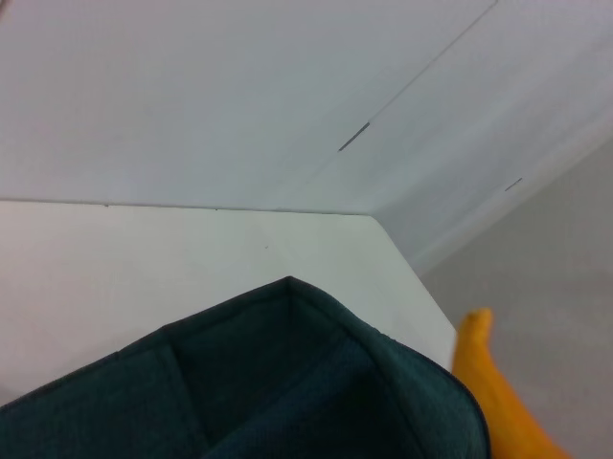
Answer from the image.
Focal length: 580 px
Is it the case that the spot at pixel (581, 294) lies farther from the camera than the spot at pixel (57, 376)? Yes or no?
Yes

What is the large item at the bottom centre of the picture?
Dark teal fabric item

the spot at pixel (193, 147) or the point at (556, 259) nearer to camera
The spot at pixel (193, 147)

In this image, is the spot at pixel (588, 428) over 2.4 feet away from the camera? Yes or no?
Yes

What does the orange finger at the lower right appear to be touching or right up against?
Dark teal fabric

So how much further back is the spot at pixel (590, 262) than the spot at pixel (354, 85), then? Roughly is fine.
3 feet

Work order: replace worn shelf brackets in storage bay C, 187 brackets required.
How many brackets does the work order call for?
187 brackets

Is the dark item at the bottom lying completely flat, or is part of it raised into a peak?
Part of it is raised into a peak.

